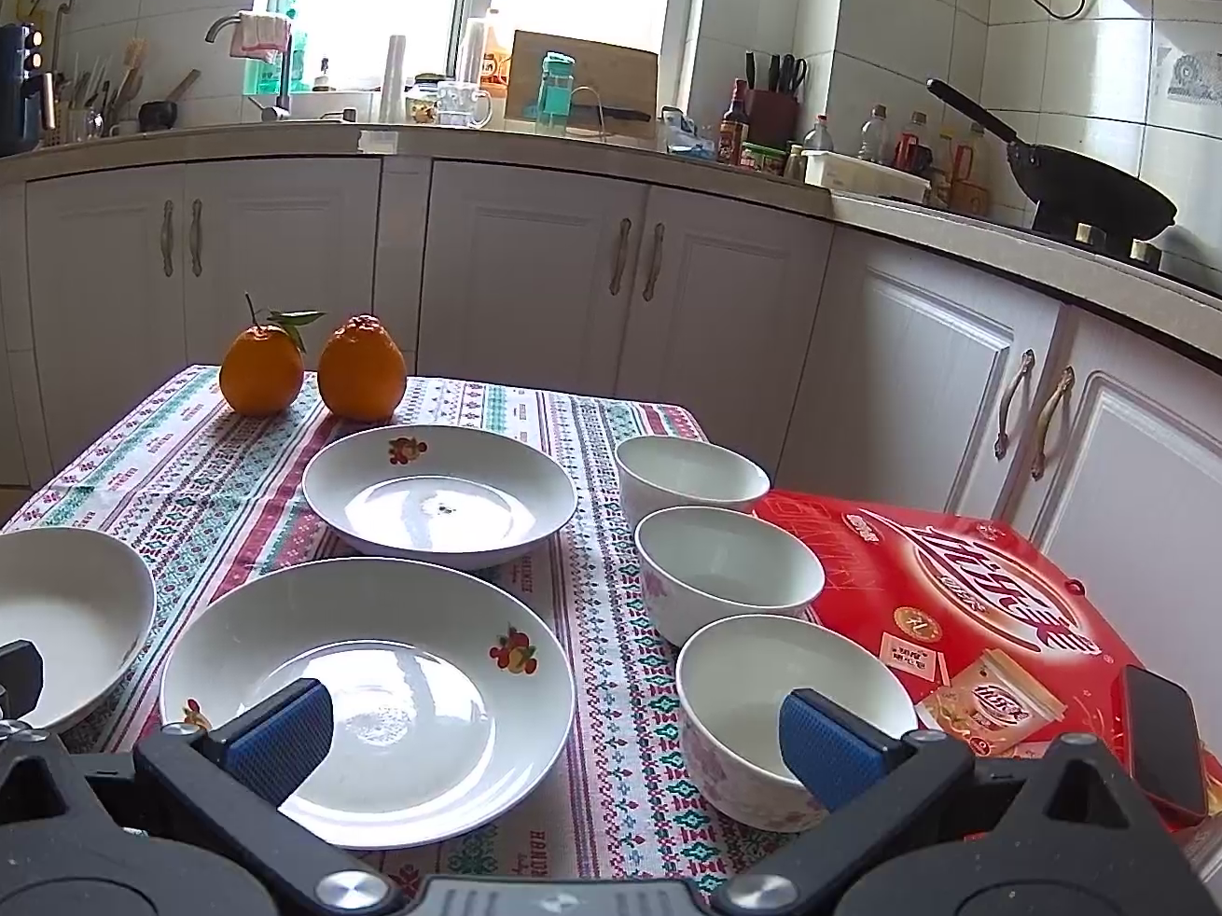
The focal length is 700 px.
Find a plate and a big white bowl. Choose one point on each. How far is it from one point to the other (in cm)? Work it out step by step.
Plate: at (434, 492), depth ~ 50.0 cm
Big white bowl: at (76, 594), depth ~ 32.7 cm
Difference in the image plane ~ 19.6 cm
Depth difference = 50.0 - 32.7 = 17.3 cm
Straight-line distance = sqrt(difference in the image plane**2 + depth difference**2) = sqrt(19.6**2 + 17.3**2) = 26.1 cm
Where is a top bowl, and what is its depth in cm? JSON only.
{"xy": [683, 459], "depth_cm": 52.3}
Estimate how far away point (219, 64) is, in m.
1.257
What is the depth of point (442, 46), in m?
1.414
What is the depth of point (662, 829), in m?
0.273
